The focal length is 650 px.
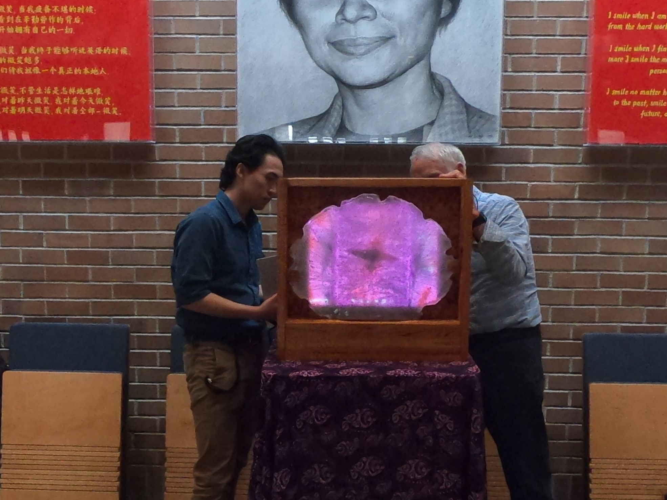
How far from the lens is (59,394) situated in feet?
8.29

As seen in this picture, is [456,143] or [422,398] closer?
[422,398]

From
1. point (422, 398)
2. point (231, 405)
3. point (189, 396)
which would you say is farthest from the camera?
point (189, 396)

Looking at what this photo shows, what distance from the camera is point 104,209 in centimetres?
268

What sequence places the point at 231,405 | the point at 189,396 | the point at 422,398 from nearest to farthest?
the point at 422,398, the point at 231,405, the point at 189,396

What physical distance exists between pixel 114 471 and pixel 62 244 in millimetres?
940

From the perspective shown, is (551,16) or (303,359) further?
(551,16)

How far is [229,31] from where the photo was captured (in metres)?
2.60

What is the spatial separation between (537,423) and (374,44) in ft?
5.01

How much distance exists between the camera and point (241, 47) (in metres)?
2.57

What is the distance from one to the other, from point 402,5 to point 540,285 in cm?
124

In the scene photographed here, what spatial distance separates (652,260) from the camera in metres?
2.61

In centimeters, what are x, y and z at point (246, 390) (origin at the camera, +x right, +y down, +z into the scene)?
(-27, 43, 200)

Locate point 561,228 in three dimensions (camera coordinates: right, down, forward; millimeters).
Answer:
(910, -86, 2610)

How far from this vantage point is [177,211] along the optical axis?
8.75 feet

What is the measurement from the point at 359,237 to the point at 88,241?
1489mm

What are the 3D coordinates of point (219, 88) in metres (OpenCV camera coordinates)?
(-0.46, -0.65, 2.62)

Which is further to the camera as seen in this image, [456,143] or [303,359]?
[456,143]

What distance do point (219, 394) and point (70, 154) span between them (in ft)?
4.31

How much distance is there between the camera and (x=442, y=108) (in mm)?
2559

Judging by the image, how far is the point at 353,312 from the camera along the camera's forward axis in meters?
1.69

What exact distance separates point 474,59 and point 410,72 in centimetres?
25

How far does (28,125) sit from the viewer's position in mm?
2611
